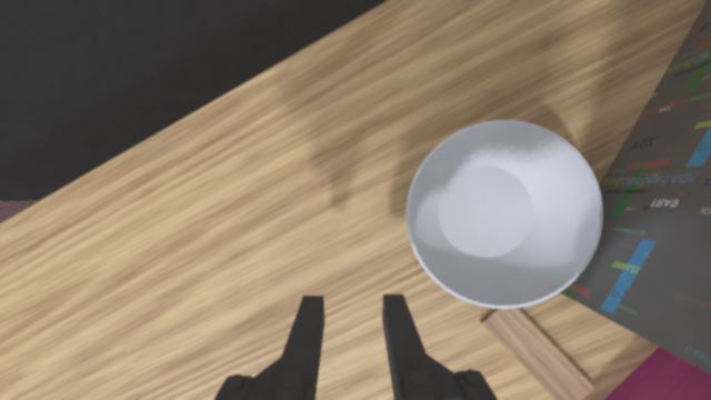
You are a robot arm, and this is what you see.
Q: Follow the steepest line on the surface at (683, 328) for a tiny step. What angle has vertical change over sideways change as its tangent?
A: 90 degrees
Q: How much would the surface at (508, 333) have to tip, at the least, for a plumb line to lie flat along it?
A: 90 degrees
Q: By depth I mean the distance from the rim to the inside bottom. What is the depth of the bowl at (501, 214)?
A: 0.021 metres
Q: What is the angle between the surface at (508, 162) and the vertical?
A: 53 degrees
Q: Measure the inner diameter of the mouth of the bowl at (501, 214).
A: 0.089 metres
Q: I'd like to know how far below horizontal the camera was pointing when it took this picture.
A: 85 degrees
